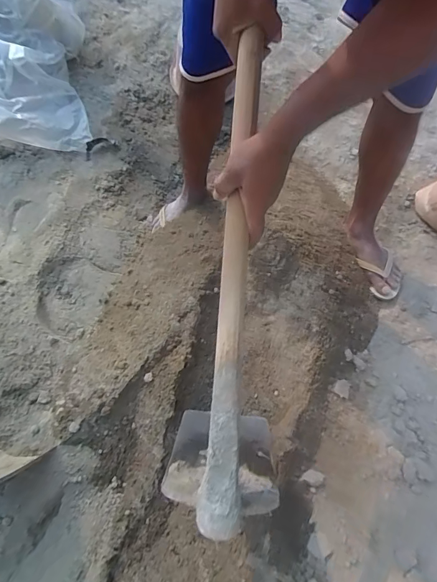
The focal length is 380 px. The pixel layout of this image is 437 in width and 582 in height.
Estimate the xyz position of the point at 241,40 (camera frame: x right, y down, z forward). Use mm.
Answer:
(29, -325, 493)

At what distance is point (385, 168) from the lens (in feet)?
2.811

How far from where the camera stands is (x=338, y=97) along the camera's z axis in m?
0.386

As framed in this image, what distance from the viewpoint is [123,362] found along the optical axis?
2.857 feet

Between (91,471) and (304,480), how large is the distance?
17.41 inches

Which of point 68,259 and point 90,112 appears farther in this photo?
point 90,112

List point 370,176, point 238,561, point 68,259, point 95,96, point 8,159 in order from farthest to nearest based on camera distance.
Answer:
point 95,96 > point 8,159 > point 68,259 > point 370,176 > point 238,561

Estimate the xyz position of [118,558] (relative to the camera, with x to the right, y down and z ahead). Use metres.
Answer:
(-0.194, 0.518, 0.737)

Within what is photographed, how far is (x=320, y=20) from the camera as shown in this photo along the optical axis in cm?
147.2

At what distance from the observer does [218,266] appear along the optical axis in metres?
0.928

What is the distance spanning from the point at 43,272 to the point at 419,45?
0.951 meters

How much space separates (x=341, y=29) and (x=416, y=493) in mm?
1523

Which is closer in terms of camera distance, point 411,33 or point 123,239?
point 411,33

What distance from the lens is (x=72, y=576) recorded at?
68.9cm

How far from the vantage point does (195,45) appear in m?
0.700

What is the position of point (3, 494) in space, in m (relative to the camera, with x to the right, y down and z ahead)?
(-0.400, 0.379, 0.707)

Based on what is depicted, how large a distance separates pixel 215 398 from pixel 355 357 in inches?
20.96

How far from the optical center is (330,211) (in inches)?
43.70

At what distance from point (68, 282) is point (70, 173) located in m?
0.379

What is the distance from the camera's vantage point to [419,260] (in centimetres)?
105.0

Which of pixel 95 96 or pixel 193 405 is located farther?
pixel 95 96

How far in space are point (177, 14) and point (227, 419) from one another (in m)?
1.506

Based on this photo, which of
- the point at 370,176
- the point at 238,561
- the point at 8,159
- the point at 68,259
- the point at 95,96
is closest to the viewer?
the point at 238,561
